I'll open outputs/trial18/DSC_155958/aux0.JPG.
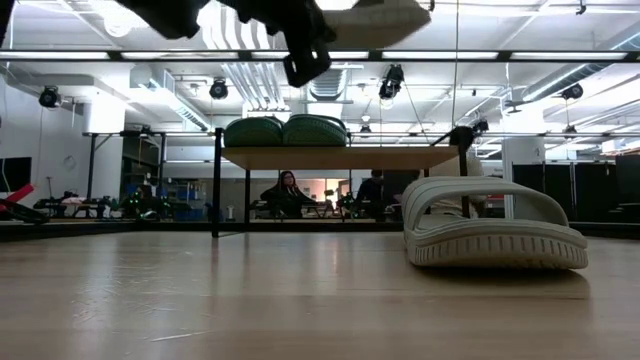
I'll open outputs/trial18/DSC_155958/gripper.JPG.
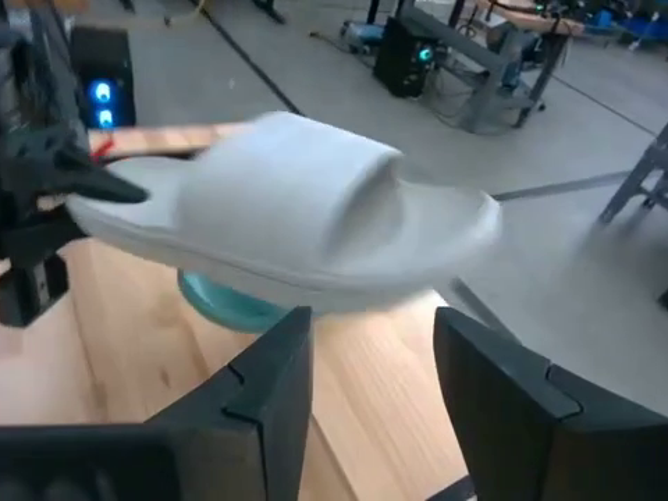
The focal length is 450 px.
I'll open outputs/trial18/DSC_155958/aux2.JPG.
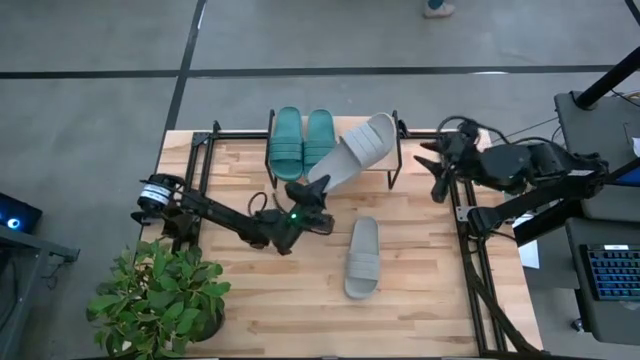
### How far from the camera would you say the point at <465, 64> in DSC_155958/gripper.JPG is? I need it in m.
approx. 3.5 m

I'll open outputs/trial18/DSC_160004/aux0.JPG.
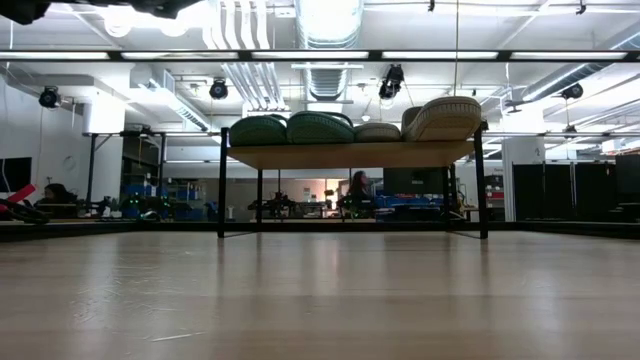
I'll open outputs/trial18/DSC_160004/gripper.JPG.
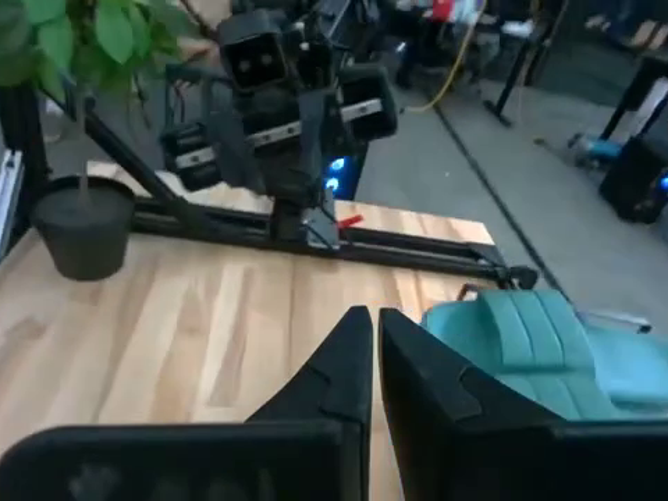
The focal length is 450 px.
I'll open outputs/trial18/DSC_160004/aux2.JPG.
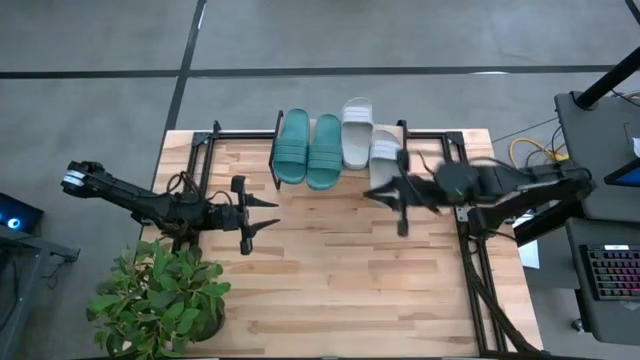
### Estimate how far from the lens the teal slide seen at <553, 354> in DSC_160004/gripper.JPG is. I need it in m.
approx. 0.4 m

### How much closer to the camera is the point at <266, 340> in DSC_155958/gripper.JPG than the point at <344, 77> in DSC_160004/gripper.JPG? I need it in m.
0.3 m

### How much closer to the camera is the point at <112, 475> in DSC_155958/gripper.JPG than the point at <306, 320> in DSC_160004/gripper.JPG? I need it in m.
0.6 m

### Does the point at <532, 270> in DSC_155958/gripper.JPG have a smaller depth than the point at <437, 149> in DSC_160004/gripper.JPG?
yes

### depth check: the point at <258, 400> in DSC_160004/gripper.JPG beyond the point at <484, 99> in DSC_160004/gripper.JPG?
no

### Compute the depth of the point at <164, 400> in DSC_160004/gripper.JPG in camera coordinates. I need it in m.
approx. 0.5 m

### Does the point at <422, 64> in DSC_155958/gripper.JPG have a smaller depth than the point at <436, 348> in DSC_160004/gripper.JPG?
no

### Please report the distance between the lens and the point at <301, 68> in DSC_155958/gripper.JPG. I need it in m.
approx. 3.7 m

